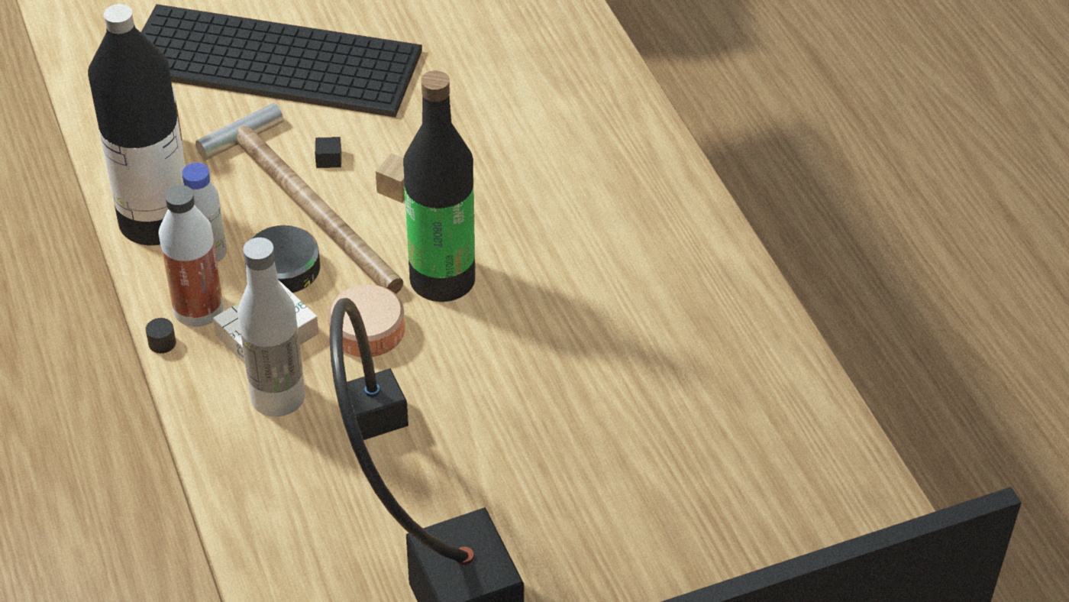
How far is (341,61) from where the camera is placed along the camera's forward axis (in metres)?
2.559

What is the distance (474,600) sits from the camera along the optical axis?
6.325 ft

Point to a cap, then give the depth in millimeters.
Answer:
(160,335), 2233 millimeters

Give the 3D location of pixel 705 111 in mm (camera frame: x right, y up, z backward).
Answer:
(306, 340, -3631)

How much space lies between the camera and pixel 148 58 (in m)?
2.192

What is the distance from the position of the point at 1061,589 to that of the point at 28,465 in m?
1.550

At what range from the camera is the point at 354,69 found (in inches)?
100.32

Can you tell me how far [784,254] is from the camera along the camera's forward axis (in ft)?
11.131

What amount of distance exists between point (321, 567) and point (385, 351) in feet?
0.951

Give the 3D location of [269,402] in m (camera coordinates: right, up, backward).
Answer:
(-0.284, -0.109, -2.173)

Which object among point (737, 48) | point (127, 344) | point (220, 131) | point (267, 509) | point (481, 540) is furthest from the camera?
point (737, 48)

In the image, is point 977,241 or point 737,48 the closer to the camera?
point 977,241

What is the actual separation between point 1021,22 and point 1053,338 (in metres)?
0.794

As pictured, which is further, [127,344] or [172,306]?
[127,344]

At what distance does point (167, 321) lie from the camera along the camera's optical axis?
224.7cm

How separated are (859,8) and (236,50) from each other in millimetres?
1621

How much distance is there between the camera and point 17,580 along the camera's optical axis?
293.6 centimetres

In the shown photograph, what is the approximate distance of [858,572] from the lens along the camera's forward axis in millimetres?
1924
